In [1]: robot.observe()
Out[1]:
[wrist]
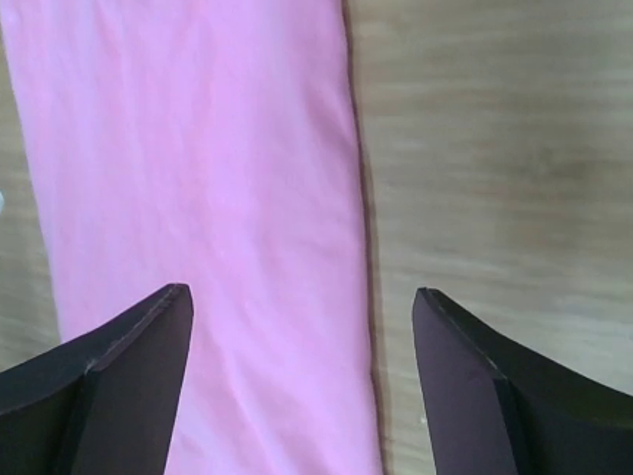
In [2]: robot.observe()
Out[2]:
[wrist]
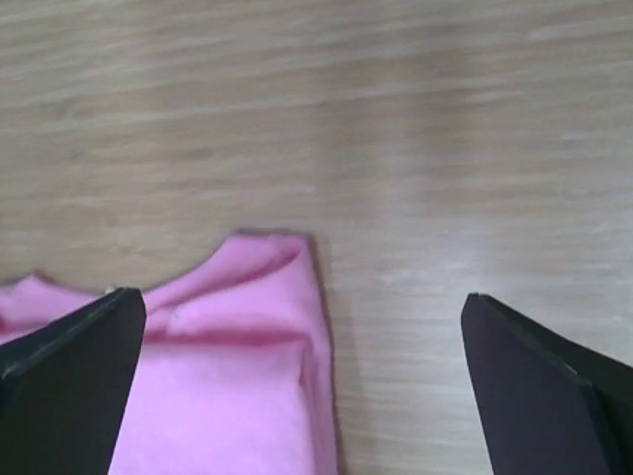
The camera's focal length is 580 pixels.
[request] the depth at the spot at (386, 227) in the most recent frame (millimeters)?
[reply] 277
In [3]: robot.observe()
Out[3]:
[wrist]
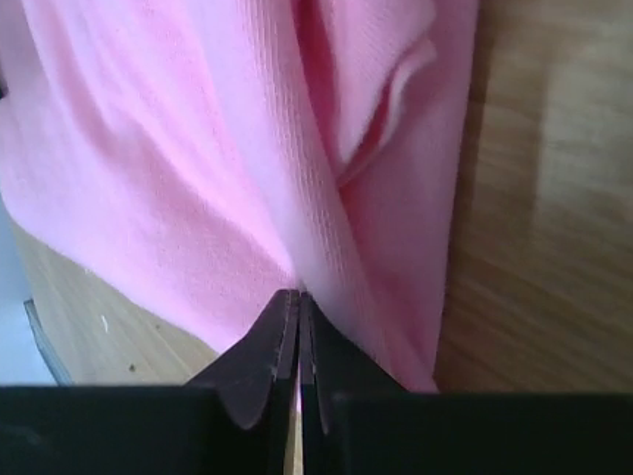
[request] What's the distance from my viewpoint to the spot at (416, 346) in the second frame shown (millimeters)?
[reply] 287
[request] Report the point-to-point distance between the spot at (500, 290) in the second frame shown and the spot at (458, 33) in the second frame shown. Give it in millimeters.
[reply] 117
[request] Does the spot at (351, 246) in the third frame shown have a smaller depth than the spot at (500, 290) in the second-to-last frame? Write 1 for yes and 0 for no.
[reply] 1
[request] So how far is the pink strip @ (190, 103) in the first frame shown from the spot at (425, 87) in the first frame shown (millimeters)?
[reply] 109
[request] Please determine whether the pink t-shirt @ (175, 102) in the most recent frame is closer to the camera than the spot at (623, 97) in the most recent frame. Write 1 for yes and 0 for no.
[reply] 0
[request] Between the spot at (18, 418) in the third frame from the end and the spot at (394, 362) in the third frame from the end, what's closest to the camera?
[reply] spot at (18, 418) in the third frame from the end
